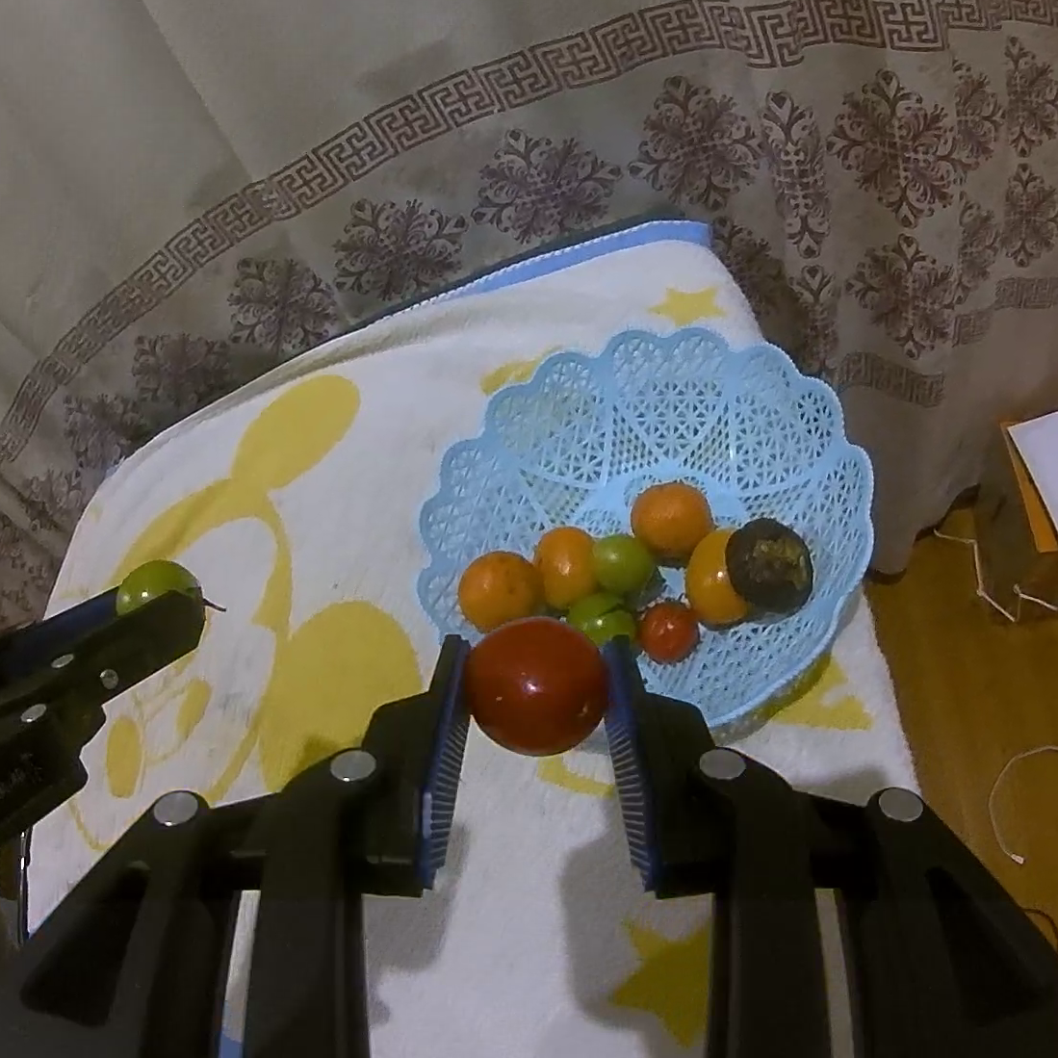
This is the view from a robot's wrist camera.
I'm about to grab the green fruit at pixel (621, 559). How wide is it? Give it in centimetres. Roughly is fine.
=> 3
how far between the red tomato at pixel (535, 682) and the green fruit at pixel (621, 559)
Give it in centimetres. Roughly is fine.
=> 16
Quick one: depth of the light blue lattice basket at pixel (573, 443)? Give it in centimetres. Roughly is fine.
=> 34
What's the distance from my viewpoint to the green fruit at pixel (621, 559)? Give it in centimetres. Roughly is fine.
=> 26
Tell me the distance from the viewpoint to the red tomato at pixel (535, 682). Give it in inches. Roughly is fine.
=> 4
